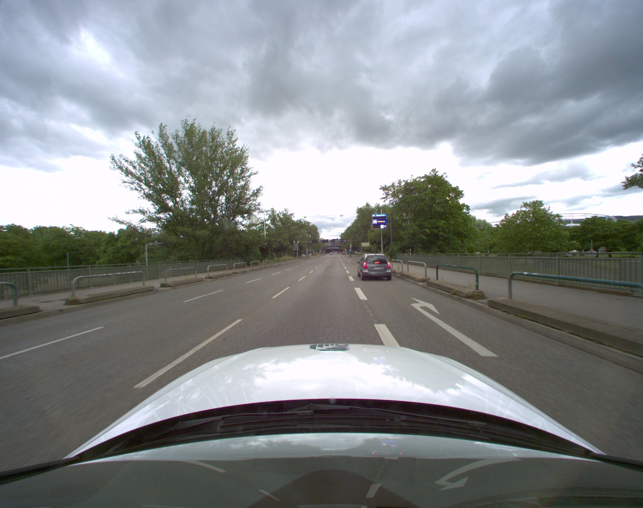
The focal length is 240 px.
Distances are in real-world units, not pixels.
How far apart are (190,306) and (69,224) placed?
55107 millimetres

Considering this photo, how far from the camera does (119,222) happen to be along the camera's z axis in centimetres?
2350

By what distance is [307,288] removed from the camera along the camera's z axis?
1072 cm

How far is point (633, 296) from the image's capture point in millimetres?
6716

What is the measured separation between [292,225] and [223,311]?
72074mm

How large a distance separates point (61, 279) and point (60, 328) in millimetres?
8940

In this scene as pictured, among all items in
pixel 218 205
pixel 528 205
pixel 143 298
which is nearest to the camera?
pixel 143 298

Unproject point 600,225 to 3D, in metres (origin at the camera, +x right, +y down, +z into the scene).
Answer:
(72.91, -7.01, 63.87)

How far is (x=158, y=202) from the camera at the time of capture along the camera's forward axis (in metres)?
25.7

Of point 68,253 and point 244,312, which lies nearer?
point 244,312

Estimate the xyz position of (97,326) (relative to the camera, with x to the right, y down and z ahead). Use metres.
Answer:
(-5.45, 1.74, 5.74)

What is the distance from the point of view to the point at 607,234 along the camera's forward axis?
234 feet

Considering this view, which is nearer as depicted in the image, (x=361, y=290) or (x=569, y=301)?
(x=569, y=301)

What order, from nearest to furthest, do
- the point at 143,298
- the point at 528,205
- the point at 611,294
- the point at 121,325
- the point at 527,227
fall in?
1. the point at 121,325
2. the point at 611,294
3. the point at 143,298
4. the point at 527,227
5. the point at 528,205

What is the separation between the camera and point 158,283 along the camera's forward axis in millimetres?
14361

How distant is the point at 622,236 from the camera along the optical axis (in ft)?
201

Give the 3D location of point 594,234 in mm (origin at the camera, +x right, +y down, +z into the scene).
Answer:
(71279, -4848, 63953)

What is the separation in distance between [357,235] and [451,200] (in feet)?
133

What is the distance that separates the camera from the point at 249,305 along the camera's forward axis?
7.37 metres

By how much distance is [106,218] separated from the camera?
23.0 metres

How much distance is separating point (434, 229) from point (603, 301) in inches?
1022

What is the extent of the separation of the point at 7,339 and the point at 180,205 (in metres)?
23.7

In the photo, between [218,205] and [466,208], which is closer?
[218,205]
